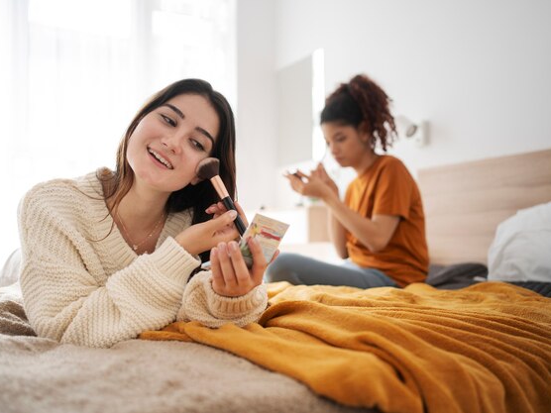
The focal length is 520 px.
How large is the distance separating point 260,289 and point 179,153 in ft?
1.11

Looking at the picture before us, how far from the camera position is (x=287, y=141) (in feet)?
12.1

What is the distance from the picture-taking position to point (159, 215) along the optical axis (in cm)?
116

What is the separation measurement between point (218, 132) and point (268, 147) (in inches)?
105

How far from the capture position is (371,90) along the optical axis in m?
1.92

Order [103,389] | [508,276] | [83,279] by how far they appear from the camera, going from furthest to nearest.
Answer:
[508,276] → [83,279] → [103,389]

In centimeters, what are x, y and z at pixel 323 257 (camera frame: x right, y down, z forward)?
(29, 30, 310)

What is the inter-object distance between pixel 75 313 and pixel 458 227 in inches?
67.8

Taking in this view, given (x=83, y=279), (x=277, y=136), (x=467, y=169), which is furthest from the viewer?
(x=277, y=136)

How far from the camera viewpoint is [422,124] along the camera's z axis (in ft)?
7.91

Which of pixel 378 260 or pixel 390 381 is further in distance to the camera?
pixel 378 260

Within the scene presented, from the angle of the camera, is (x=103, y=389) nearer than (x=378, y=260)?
Yes

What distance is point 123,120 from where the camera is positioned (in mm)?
3271

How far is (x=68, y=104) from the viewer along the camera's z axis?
10.2 ft

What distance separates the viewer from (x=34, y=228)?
905 mm

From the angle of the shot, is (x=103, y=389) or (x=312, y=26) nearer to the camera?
(x=103, y=389)

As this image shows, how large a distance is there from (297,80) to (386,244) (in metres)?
2.11

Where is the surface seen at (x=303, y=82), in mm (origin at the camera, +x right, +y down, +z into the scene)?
(193, -847, 3520)

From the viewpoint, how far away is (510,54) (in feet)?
6.67

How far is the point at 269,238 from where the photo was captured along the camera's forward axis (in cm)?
82

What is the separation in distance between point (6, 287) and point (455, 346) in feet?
3.93

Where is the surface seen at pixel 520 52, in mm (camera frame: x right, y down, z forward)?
(959, -601, 1994)

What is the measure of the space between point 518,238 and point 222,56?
2620 millimetres
